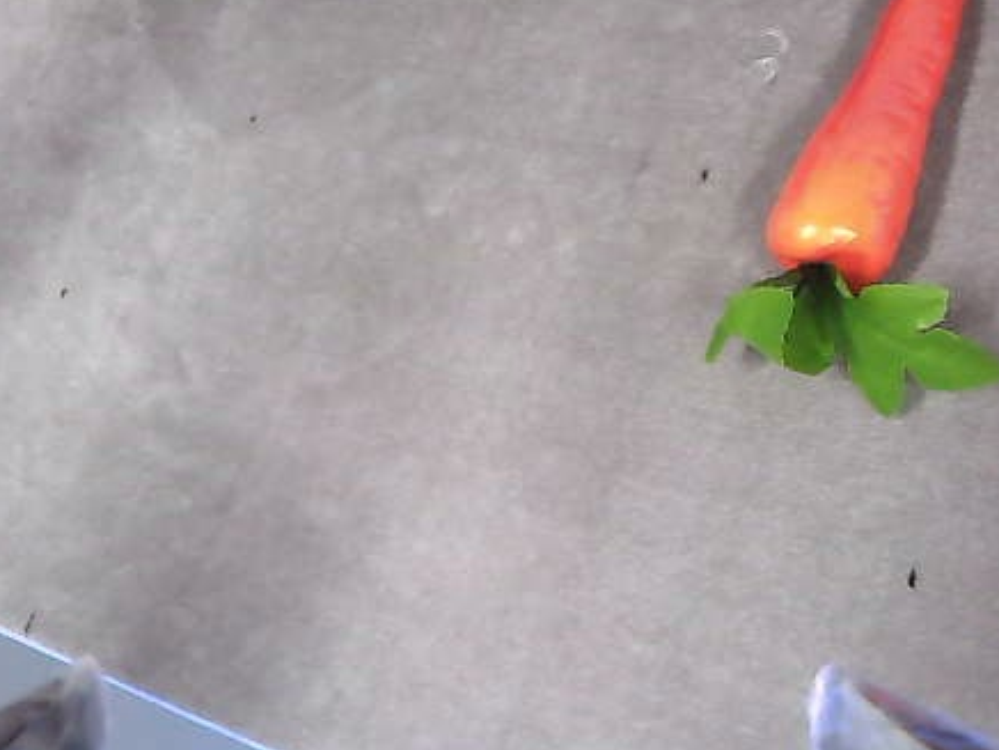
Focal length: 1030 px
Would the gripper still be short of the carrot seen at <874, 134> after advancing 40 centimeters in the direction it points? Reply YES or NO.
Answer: NO
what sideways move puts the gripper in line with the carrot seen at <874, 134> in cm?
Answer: 13.0 right
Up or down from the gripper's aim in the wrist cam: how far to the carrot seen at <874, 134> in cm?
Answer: 6.1 up
